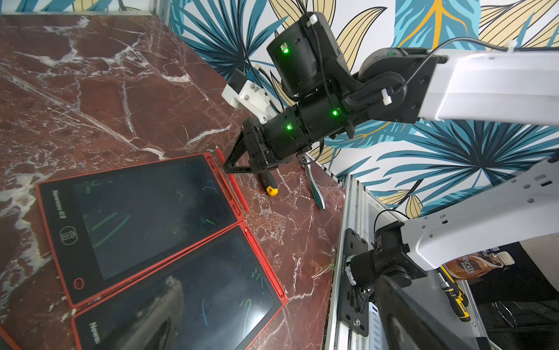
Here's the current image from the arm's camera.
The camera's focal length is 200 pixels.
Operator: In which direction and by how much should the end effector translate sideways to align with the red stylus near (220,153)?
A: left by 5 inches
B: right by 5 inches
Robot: A: left by 5 inches
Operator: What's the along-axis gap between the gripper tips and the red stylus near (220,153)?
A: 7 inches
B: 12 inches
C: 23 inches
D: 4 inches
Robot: B: 12 inches
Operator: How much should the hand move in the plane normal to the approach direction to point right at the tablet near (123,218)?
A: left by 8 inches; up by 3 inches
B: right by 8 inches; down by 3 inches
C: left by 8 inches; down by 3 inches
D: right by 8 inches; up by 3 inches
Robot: C: left by 8 inches; down by 3 inches
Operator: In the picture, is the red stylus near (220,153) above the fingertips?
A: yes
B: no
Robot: A: yes
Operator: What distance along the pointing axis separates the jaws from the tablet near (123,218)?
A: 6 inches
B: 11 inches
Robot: A: 6 inches
